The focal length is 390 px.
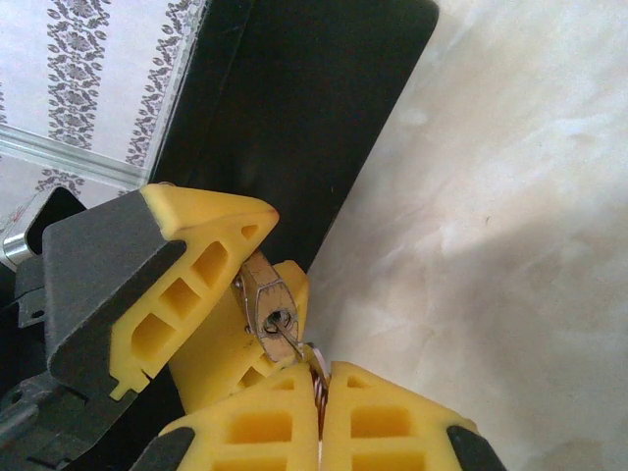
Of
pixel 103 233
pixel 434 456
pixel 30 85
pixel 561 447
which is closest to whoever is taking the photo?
pixel 434 456

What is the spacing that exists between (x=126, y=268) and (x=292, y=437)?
0.06 metres

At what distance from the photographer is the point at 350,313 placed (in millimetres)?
159

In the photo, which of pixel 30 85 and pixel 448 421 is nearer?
pixel 448 421

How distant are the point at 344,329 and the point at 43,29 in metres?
0.61

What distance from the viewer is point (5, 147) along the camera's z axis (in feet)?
2.26

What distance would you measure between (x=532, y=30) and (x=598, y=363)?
0.317 ft

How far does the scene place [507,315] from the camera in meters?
0.10

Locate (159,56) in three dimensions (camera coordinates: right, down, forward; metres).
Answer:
(-0.223, -0.264, 0.552)

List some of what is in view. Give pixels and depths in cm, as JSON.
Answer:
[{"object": "padlock", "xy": [269, 306], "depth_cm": 10.9}, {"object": "key", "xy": [288, 340], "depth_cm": 11.6}]

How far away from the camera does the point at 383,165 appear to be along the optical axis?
0.548 ft

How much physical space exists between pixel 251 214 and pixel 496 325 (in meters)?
0.07

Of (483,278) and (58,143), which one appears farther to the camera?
(58,143)

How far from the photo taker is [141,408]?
0.12 m

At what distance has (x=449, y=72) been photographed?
14.4cm

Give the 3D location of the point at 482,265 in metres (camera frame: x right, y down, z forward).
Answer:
(0.048, 0.007, 0.110)

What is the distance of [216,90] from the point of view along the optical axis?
137mm

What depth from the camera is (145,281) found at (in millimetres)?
91
